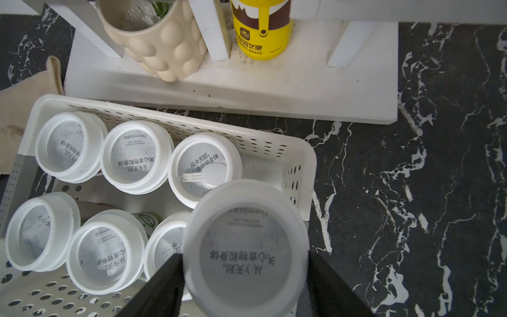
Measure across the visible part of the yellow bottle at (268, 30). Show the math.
Real size ~ 6.5 cm
Edge pixels: (235, 30), (292, 30)
Apparent size = 292 - 235 = 57 px
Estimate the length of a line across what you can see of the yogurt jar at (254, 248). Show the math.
Real size ~ 5.9 cm
Edge pixels: (183, 248), (309, 248)
Apparent size = 309 - 183 = 126 px
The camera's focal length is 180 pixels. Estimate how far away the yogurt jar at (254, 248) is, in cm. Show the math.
Distance from the camera = focal length * real size / apparent size = 180 * 5.9 / 126 = 8.4 cm
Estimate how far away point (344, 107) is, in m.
0.225
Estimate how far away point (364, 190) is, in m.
0.225
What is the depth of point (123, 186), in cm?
16.8
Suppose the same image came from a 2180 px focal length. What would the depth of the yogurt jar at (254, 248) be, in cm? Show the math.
Distance from the camera = focal length * real size / apparent size = 2180 * 5.9 / 126 = 102.1 cm
